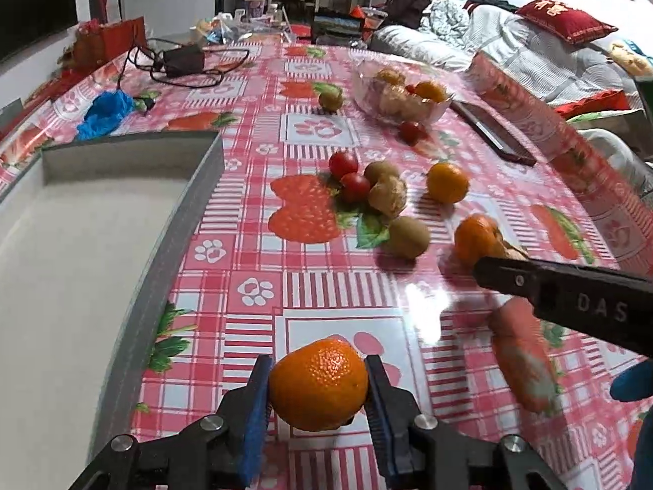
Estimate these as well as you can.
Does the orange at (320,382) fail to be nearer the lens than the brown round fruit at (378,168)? No.
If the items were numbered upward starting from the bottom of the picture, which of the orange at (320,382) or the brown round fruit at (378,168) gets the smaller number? The orange.
